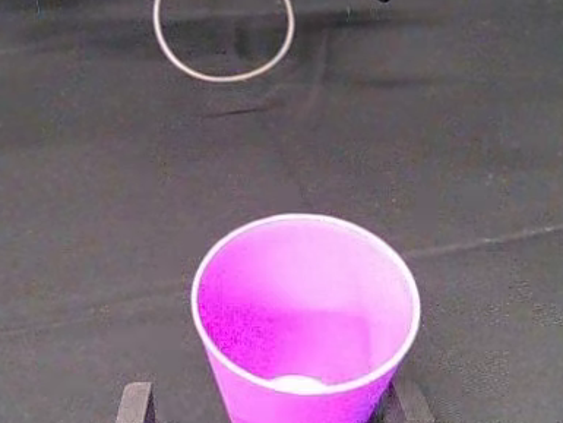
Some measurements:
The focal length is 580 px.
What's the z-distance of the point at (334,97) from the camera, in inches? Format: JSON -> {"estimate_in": 15.5}
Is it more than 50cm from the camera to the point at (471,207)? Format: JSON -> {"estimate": false}
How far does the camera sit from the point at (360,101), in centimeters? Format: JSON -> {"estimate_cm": 38.9}
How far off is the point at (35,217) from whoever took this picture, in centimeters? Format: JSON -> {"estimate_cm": 29.8}
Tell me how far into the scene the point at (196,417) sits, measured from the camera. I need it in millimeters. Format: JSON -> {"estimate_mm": 220}
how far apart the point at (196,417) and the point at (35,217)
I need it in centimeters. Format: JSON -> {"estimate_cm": 14.7}
